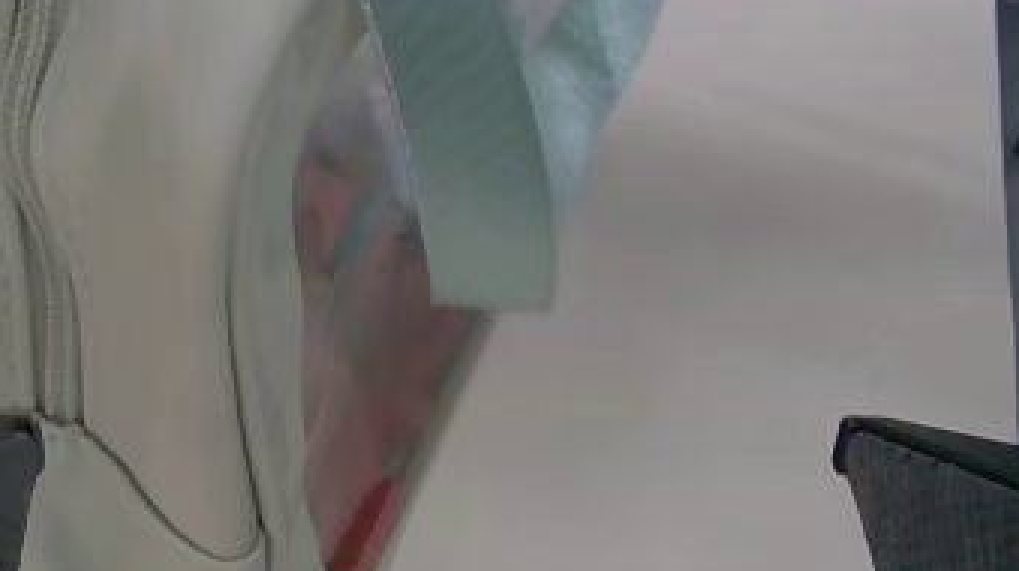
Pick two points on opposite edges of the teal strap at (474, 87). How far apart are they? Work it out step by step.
Physical size ~ 1.8 cm
Endpoints: (399, 107), (521, 75)
Apparent size = sqrt((521 - 399)**2 + (107 - 75)**2) = 126 px
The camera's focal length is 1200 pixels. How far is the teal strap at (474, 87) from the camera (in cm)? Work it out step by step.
Distance = focal length * physical size / apparent size = 1200 * 1.8 / 126 = 17.1 cm
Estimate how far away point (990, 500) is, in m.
0.080
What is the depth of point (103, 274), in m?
0.144
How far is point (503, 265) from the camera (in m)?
0.188
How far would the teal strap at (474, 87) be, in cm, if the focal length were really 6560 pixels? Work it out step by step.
Distance = focal length * physical size / apparent size = 6560 * 1.8 / 126 = 93.7 cm
